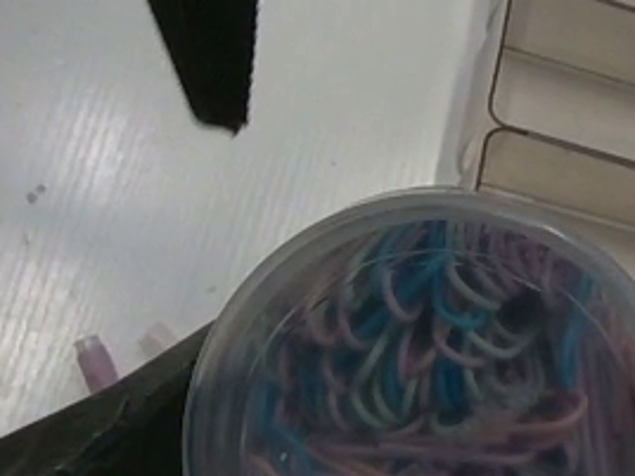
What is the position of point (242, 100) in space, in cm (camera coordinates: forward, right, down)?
(13.7, -1.0, -2.0)

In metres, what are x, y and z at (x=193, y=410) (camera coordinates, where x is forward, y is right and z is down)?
(0.114, -0.014, 0.020)

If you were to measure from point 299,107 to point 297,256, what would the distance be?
0.336 metres

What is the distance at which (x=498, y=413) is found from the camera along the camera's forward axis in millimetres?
110

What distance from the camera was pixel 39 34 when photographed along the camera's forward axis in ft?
1.447

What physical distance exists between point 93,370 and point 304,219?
0.352 feet

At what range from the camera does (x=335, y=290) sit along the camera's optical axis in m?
0.112

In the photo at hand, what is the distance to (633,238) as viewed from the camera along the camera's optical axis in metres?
0.433

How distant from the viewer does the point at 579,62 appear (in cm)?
46.4

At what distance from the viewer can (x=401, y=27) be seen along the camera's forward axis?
462mm

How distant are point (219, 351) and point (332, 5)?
373 millimetres

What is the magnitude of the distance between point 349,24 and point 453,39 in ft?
0.172

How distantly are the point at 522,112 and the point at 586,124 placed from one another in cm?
3.4

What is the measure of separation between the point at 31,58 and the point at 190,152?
81 millimetres

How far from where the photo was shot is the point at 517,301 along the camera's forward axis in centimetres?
10.9

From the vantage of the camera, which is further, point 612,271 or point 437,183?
point 437,183

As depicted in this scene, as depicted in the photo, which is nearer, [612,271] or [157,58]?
[612,271]

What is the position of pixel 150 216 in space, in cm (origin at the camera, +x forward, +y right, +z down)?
(41.8, -7.0, -0.9)

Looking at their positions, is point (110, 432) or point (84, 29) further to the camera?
point (84, 29)

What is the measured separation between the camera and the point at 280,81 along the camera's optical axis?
445mm

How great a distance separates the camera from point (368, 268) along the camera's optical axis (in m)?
0.111
